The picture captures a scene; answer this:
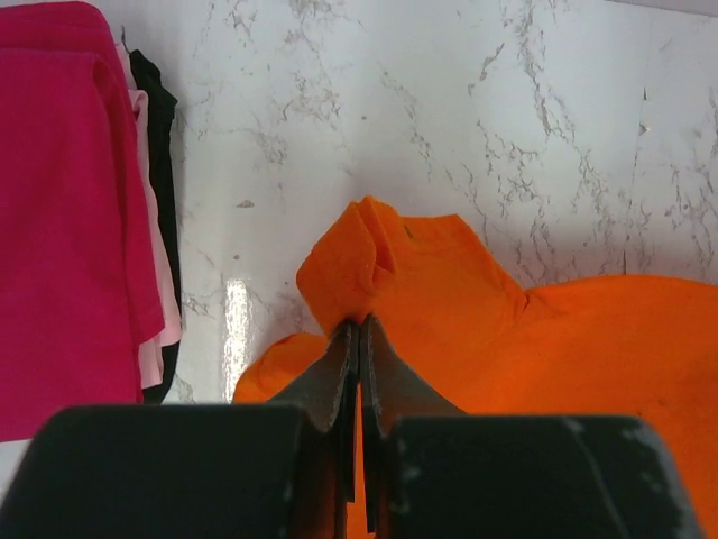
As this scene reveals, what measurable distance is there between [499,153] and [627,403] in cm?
21.0

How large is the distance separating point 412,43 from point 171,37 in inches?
6.45

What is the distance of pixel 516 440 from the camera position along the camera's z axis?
0.03m

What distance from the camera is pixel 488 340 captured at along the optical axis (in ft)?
1.03

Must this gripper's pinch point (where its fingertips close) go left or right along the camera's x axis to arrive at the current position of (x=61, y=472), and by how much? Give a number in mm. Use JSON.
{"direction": "left", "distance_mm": 20}

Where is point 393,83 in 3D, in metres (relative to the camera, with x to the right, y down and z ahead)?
(0.020, -0.133, 0.311)

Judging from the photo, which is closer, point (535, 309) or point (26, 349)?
point (26, 349)

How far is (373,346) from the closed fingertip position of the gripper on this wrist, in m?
0.04

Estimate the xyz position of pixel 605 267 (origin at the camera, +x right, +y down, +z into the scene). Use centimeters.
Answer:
(19.0, -0.3, 34.7)

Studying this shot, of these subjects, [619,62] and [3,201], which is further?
[619,62]

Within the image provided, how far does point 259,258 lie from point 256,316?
0.137 ft

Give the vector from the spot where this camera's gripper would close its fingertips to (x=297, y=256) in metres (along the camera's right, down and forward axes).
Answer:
(-0.047, -0.029, 0.168)

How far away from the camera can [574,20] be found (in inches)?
12.63

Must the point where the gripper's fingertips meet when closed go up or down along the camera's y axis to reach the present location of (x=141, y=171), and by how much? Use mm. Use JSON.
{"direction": "up", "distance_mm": 78}

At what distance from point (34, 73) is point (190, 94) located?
0.10 metres

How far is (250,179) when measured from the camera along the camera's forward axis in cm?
30.7

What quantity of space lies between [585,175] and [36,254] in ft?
1.19

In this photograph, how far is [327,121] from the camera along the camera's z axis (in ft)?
1.01

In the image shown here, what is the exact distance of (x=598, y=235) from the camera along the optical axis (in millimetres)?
343

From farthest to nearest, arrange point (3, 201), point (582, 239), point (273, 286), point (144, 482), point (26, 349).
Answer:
point (582, 239), point (273, 286), point (26, 349), point (3, 201), point (144, 482)

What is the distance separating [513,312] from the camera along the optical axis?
319mm

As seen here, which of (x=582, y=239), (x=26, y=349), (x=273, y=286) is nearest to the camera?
(x=26, y=349)

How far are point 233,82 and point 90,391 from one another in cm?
21.7

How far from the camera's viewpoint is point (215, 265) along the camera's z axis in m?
0.31

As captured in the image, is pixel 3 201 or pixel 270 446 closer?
pixel 270 446

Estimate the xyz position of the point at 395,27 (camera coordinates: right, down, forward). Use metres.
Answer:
(0.021, -0.171, 0.307)

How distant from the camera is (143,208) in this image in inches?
9.96
